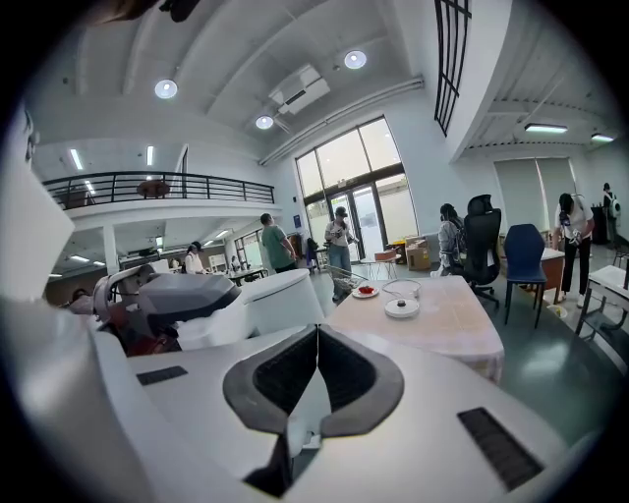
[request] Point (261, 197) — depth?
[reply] The scene depth at point (261, 197) is 5.36 m.
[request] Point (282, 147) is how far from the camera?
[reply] The camera sees point (282, 147) at a depth of 4.71 m.
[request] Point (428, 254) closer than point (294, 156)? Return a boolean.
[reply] True
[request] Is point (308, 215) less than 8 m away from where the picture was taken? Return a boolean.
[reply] True
